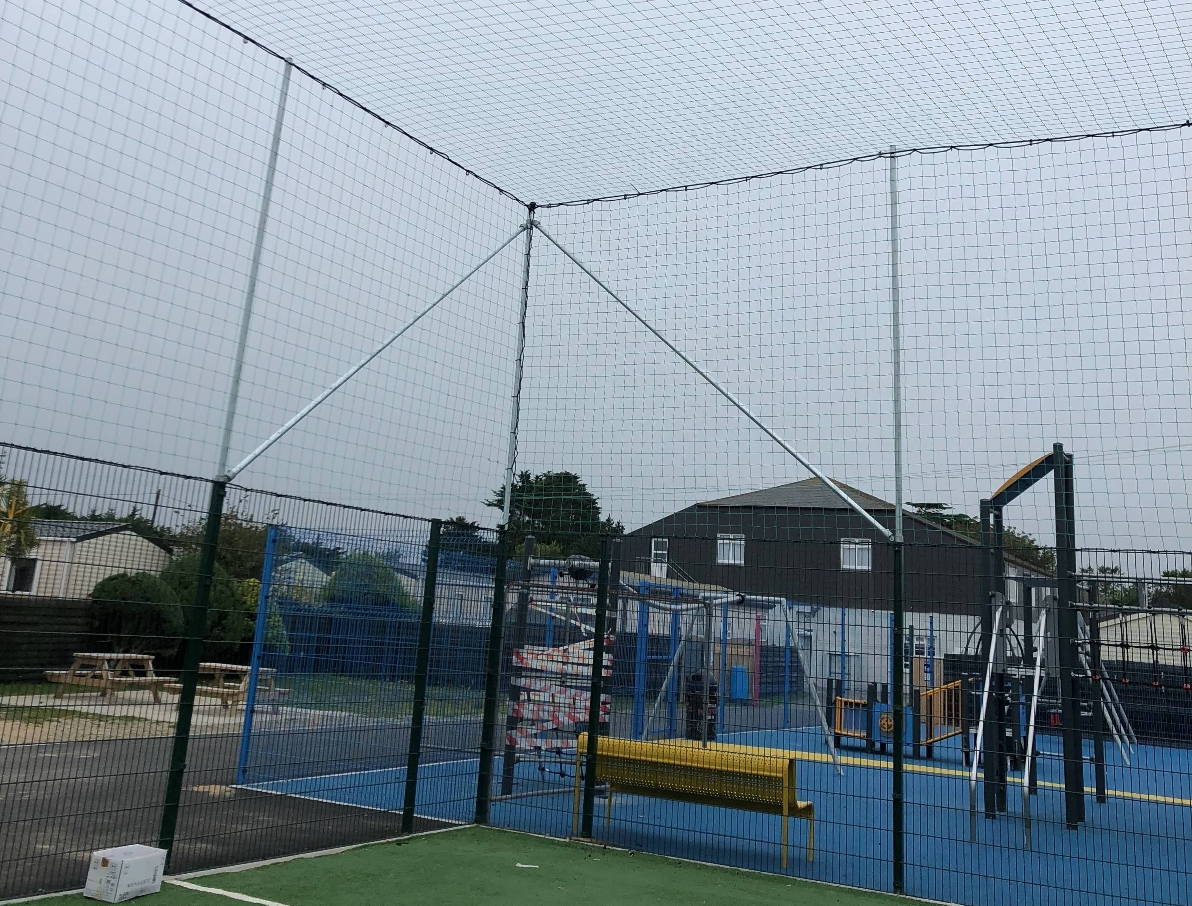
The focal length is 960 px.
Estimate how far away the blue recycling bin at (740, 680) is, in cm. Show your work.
Edge pixels: (739, 664), (739, 701)
Actual size ~ 30.1 cm
Size in pixels = 701 - 664 = 37 px
Distance from the camera = focal length * actual size / size in pixels = 960 * 30.1 / 37 = 781.0 cm
